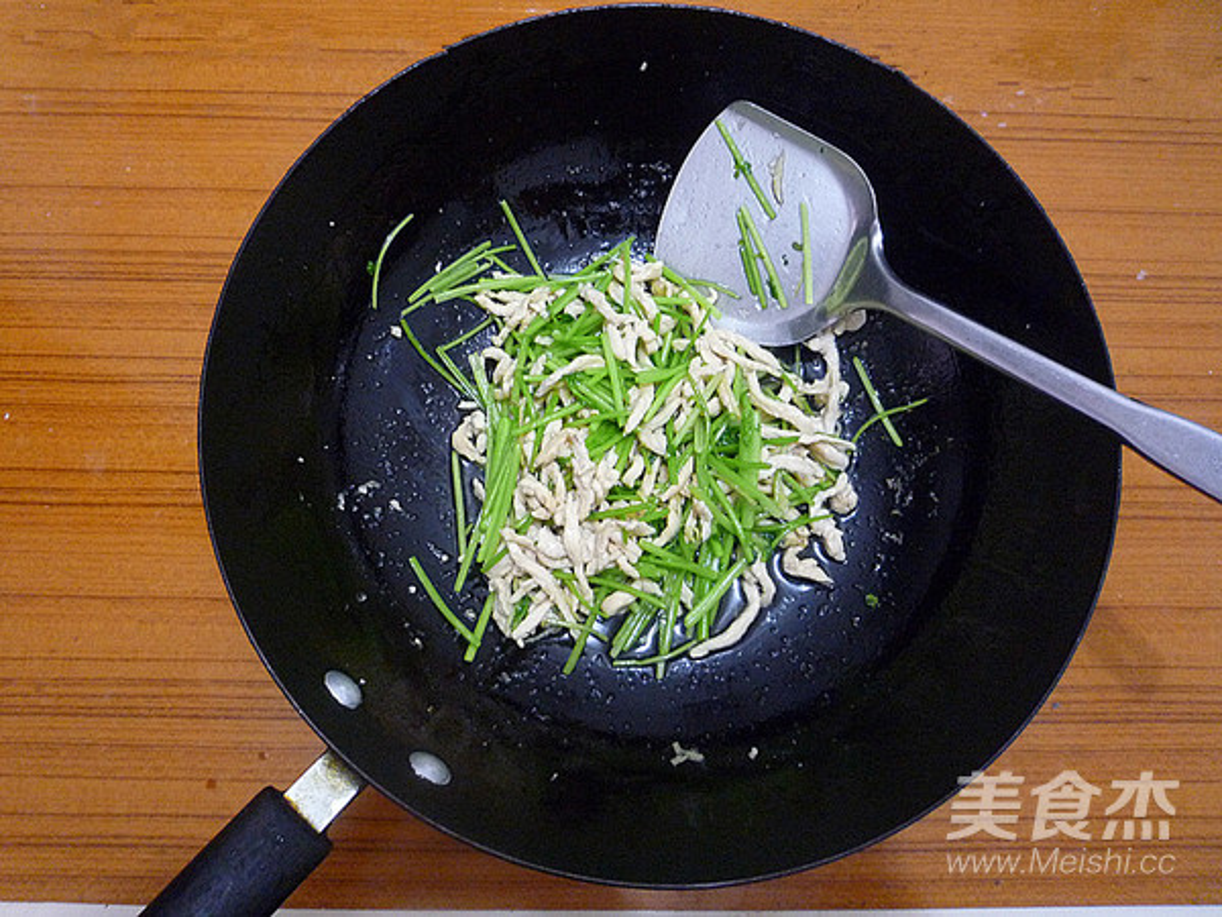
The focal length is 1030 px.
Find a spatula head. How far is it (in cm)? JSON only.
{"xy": [781, 235], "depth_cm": 40.5}
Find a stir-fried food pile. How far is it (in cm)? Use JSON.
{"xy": [632, 459], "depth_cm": 40.4}
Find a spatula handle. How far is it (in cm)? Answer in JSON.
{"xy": [1074, 390], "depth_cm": 32.2}
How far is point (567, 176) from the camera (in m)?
0.42
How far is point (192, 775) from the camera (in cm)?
38.8
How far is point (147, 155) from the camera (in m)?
0.43
